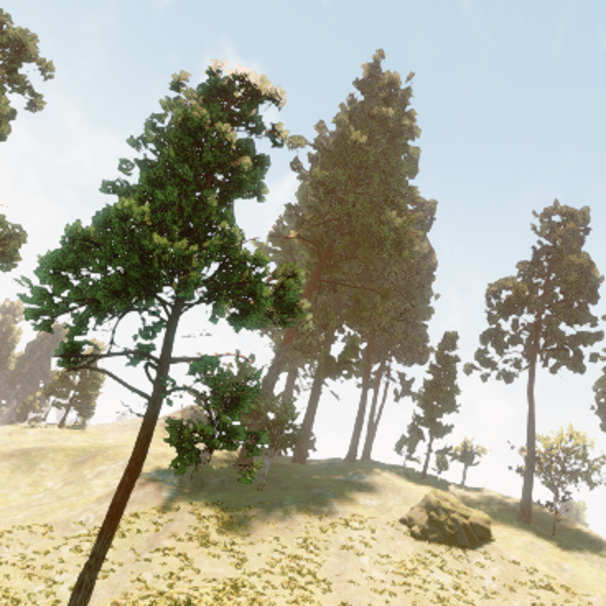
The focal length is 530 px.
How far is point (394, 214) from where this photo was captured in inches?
1969

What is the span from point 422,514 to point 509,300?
1040 inches

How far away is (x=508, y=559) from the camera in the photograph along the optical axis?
33970 millimetres

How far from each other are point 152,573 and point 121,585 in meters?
1.53

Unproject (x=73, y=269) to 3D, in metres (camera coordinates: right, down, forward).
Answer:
(-6.34, -0.96, 15.54)

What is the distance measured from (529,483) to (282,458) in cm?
3075

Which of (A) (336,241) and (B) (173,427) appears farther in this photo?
(A) (336,241)

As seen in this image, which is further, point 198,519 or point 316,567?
point 198,519

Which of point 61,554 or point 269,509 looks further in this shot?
point 269,509

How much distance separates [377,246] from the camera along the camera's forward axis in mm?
56776

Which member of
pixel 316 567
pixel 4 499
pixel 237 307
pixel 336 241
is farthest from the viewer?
pixel 336 241

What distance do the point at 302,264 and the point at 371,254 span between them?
41.5ft

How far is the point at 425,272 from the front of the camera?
66383 millimetres

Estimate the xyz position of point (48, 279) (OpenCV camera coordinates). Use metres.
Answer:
(-6.88, -0.67, 15.27)

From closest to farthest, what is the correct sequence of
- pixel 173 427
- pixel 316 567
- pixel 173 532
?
pixel 173 427, pixel 316 567, pixel 173 532

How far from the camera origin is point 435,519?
34.9m

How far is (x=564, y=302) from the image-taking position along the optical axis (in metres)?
56.2

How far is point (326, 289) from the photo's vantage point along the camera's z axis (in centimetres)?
6128

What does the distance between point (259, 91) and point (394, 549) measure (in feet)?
91.1

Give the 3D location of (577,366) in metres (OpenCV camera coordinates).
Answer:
(28.92, 6.65, 52.72)

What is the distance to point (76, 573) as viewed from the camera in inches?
1161

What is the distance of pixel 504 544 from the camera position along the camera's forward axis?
36287 millimetres

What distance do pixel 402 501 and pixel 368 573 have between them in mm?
12200
